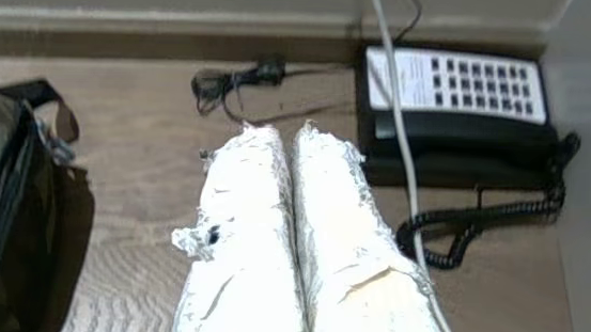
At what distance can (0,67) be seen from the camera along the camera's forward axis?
2.676 ft

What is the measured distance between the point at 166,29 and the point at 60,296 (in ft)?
1.058

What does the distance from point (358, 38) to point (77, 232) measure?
1.270 feet

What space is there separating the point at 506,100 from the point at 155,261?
0.430m

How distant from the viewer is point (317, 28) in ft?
2.643

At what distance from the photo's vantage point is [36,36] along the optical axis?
794mm

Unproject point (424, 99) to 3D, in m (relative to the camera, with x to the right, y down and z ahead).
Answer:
(0.141, -0.073, 0.789)

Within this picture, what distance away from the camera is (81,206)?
74.8 centimetres

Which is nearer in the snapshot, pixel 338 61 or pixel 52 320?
pixel 52 320

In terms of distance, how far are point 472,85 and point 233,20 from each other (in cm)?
28.0

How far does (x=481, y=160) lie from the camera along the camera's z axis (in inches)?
30.26

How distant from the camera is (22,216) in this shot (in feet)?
1.932

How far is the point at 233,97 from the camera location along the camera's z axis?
826mm

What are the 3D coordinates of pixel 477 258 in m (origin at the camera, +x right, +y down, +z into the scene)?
(0.194, 0.101, 0.767)

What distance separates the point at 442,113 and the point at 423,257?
0.155 metres

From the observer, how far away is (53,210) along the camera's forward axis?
671mm

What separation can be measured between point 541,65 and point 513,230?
20.4 cm

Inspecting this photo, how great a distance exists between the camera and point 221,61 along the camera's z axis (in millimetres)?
842

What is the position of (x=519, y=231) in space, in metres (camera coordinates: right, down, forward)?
(0.244, 0.072, 0.785)
